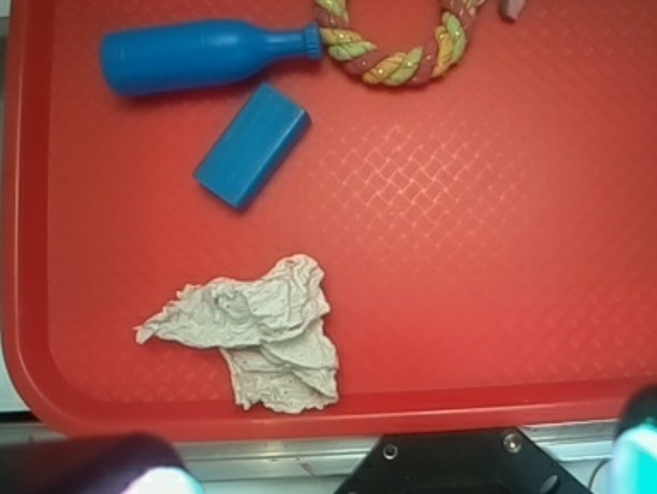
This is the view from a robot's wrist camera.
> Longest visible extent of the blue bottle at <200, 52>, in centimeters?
roughly 10.4 cm
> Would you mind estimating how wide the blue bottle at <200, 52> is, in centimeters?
roughly 3.0 cm
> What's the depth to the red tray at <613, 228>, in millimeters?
roughly 277 mm
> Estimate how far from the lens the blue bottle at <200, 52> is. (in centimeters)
roughly 25.9 cm
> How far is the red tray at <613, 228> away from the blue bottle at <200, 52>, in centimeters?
roughly 21.3 cm
